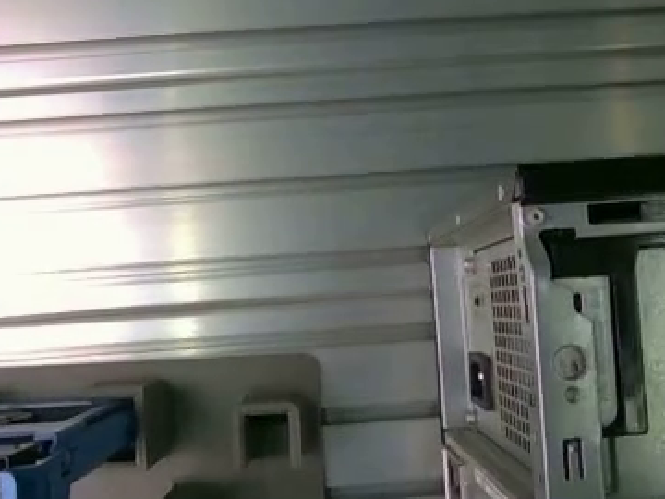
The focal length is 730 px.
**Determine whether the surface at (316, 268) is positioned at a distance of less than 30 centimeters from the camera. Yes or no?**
No

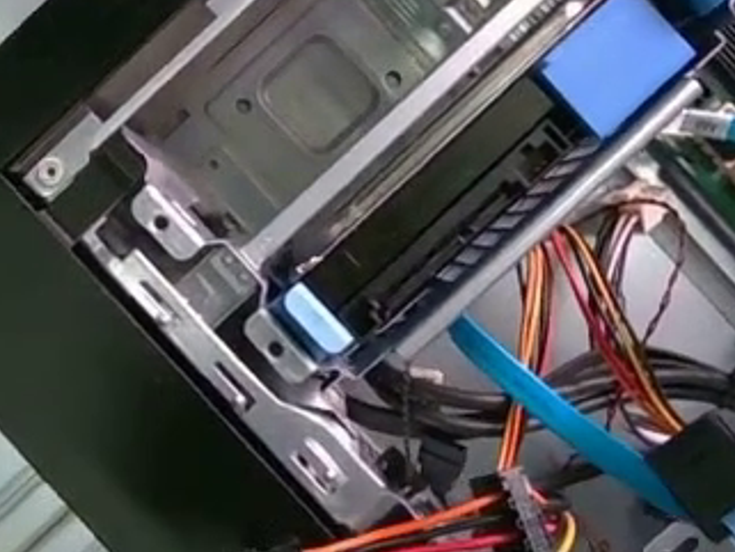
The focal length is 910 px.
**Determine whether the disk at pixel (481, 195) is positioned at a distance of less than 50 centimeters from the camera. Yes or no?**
Yes

